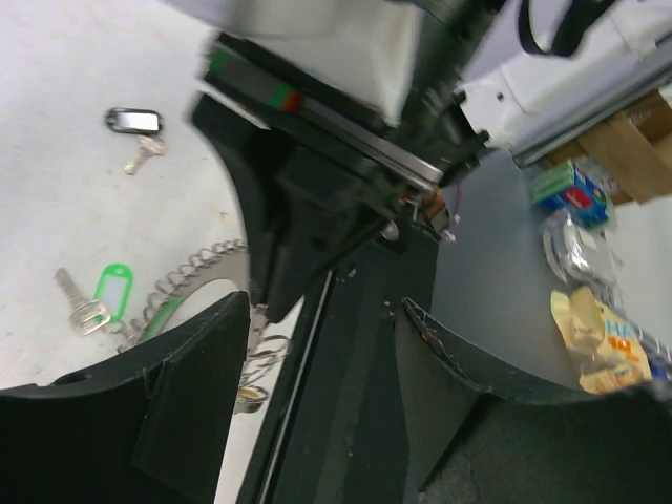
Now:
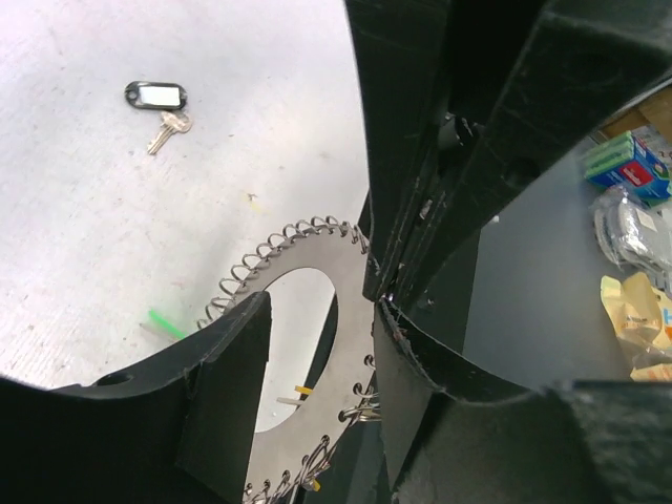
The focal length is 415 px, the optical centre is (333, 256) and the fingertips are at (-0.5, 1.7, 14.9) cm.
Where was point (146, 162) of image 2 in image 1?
[124, 181]
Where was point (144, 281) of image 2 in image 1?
[117, 290]
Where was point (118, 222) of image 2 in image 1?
[95, 236]
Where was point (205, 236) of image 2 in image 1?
[178, 250]
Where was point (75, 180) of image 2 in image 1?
[55, 196]
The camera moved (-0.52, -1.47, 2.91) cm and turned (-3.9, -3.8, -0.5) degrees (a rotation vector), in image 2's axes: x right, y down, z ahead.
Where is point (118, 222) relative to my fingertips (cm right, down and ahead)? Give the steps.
Match in image 1: (95, 236)
Lens distortion: small
With the camera's turn undone = (95, 236) rotated by (3.9, 3.8, 0.5) degrees = (129, 207)
Parallax in y = 207 - 222 = -15 px
Pixels from centre = 207 - 256 = -49 px
Depth = (focal length * move down - pixels from centre * move ahead) / parallax = (415 * (-1.47) - (-49) * 2.91) / (-15) = (-610.05 - (-142.59)) / (-15) = -467.46 / (-15) = 31.2 cm
Right of the camera ~ -16.4 cm
Down from the camera ~ -2.6 cm
From the fingertips = (right, down, depth) - fingertips = (-16.4, -2.6, 31.2) - (-0.5, 1.7, 14.9) = (-15.9, -4.3, 16.3) cm
Is that point where the fingertips would close? no
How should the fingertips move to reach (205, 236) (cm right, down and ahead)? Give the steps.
Match in image 1: (178, 250)
Lens distortion: small
With the camera's turn undone = (178, 250) rotated by (3.9, 3.8, 0.5) degrees = (208, 221)
Parallax in y = 221 - 236 = -15 px
Pixels from centre = 221 - 256 = -35 px
Depth = (focal length * move down - pixels from centre * move ahead) / parallax = (415 * (-1.47) - (-35) * 2.91) / (-15) = (-610.05 - (-101.85)) / (-15) = -508.2 / (-15) = 33.9 cm
Right of the camera = (x - centre x) * depth / focal length = (205 - 333) * 33.9 / 415 = -10.5 cm
Down from the camera = (y - centre y) * depth / focal length = (236 - 256) * 33.9 / 415 = -1.6 cm
From the fingertips = (right, down, depth) - fingertips = (-10.5, -1.6, 33.9) - (-0.5, 1.7, 14.9) = (-10.0, -3.3, 19.0) cm
Is that point where the fingertips would close? no
